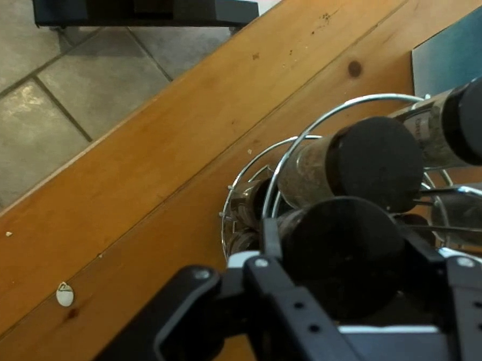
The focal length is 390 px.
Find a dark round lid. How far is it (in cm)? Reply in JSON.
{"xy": [374, 160], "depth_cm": 17.6}
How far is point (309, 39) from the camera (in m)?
0.423
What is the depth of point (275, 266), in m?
0.123
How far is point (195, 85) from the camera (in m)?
0.390
